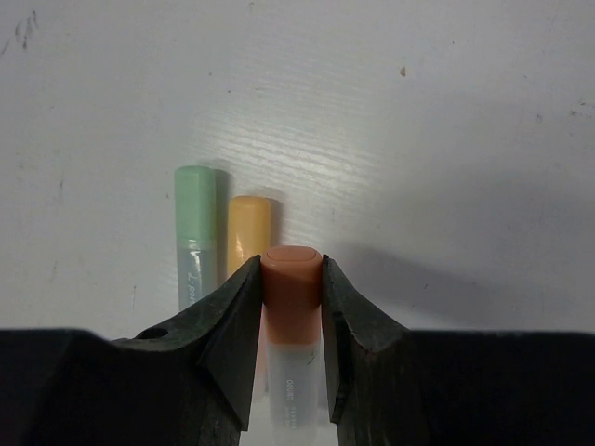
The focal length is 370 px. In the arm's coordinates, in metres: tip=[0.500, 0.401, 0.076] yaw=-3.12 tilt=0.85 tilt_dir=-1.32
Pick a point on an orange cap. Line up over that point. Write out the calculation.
Orange cap: at (292, 268)
Where the gripper would land: (291, 266)
Error right in the picture ≈ 0.005 m
Error up in the picture ≈ 0.001 m
Picture right, in the arm's axes = (cos(yaw), sin(yaw)) = (cos(-3.12), sin(-3.12)) = (-1.000, -0.022)
Picture up, in the arm's axes = (-sin(yaw), cos(yaw)) = (0.022, -1.000)
Move = error right * picture right + error up * picture up = 0.005 * (-1.000, -0.022) + 0.001 * (0.022, -1.000) = (-0.005, -0.001) m
Goal = tip + move = (0.500, 0.401) + (-0.005, -0.001) = (0.495, 0.400) m
Distance to move = sqrt((-0.005)^2 + (-0.001)^2) = 0.005 m
Lined up already (within 0.02 m)? 0.005 < 0.02, so yes
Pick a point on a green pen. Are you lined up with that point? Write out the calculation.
Green pen: at (195, 180)
Where the gripper would land: (291, 266)
Error right in the picture ≈ -0.064 m
Error up in the picture ≈ 0.037 m
Picture right, in the arm's axes = (cos(yaw), sin(yaw)) = (cos(-3.12), sin(-3.12)) = (-1.000, -0.022)
Picture up, in the arm's axes = (-sin(yaw), cos(yaw)) = (0.022, -1.000)
Move = error right * picture right + error up * picture up = -0.064 * (-1.000, -0.022) + 0.037 * (0.022, -1.000) = (0.065, -0.036) m
Goal = tip + move = (0.500, 0.401) + (0.065, -0.036) = (0.565, 0.365) m
Distance to move = sqrt(0.065^2 + (-0.036)^2) = 0.074 m
Lined up (within 0.02 m)? 0.074 >= 0.02, so no
